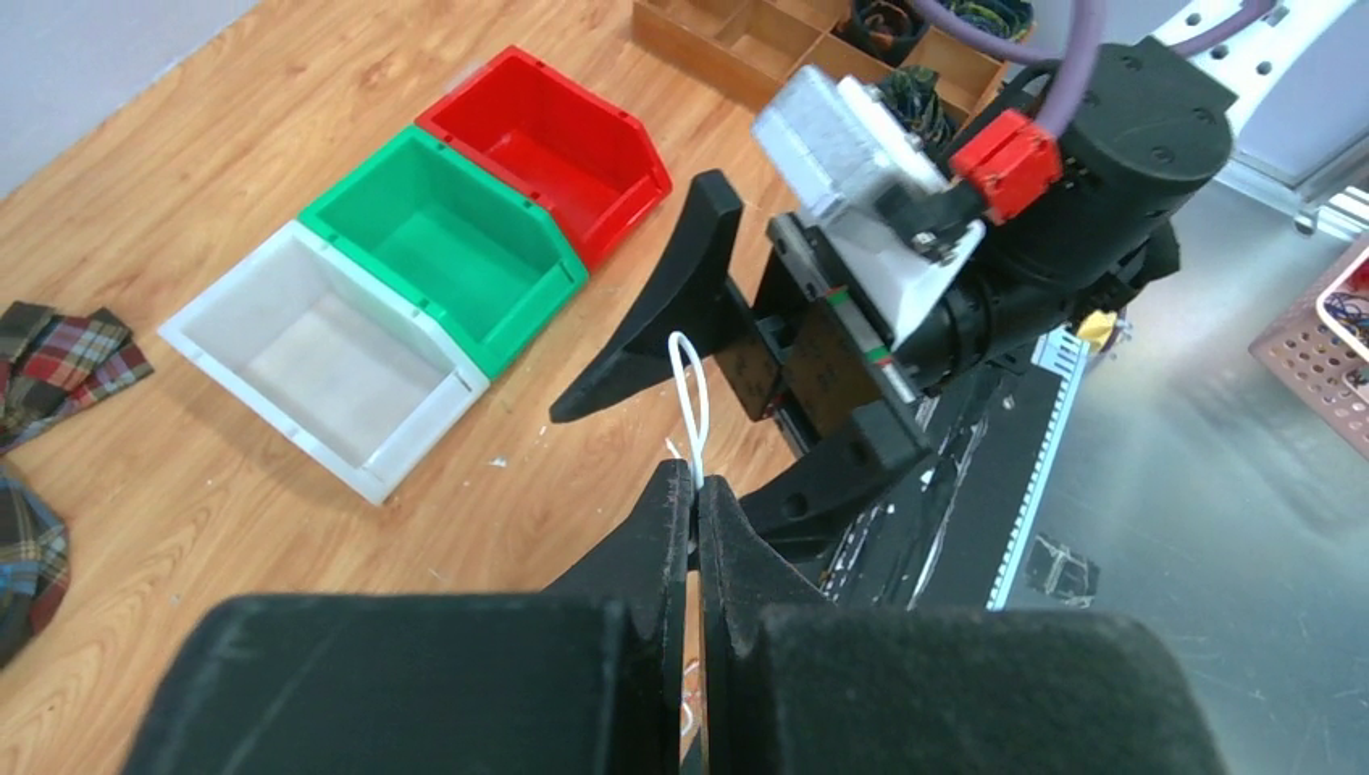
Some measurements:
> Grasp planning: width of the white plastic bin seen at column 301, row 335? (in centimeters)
11.9
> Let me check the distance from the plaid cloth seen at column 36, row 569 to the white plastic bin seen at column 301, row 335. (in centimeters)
22.4
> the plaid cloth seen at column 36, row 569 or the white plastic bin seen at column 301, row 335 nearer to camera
plaid cloth
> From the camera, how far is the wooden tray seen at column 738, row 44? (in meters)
0.736
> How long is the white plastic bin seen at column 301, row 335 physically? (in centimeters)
18.6
